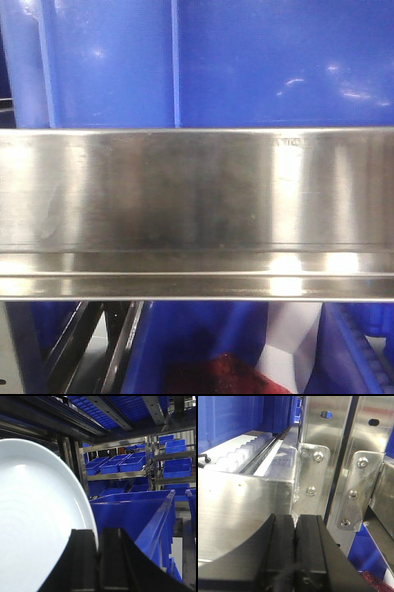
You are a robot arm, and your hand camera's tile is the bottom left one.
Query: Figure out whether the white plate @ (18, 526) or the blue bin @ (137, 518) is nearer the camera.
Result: The white plate.
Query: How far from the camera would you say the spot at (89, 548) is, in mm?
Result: 102 millimeters.
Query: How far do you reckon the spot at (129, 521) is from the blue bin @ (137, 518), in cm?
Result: 2.8 centimeters.
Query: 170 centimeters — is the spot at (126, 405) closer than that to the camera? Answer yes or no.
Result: Yes.
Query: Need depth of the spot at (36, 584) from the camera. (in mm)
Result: 179 millimeters.
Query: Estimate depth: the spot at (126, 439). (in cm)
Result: 100.1 centimeters.
